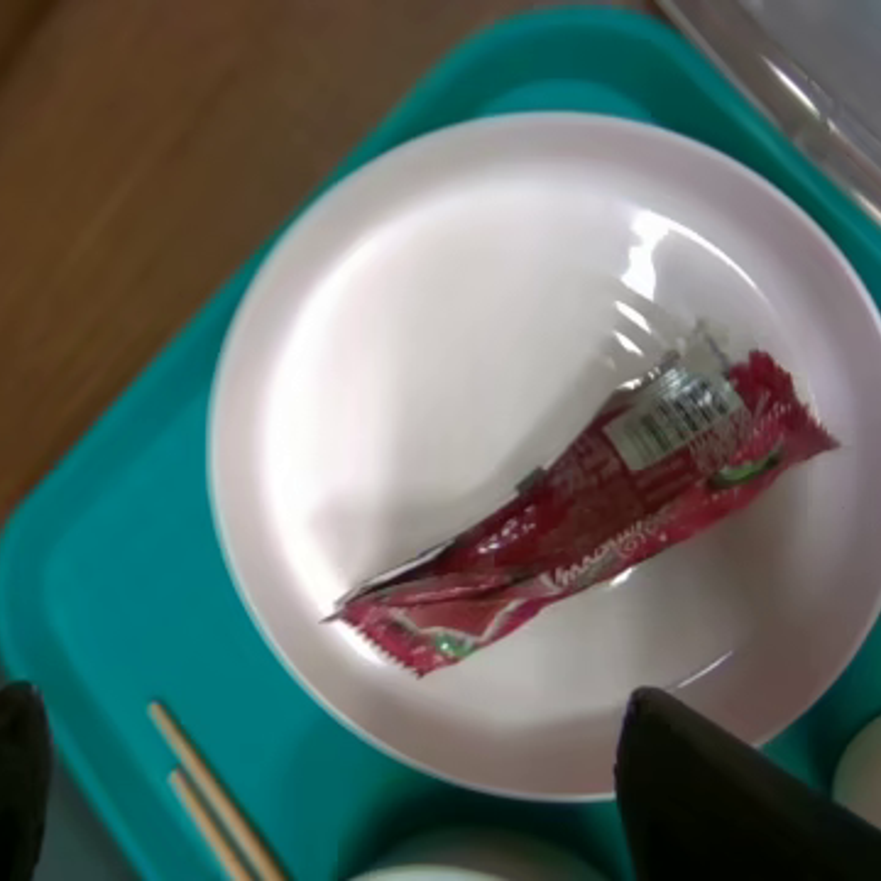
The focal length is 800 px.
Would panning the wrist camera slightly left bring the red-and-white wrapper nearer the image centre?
no
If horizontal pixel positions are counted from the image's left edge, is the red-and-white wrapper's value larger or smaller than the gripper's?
larger
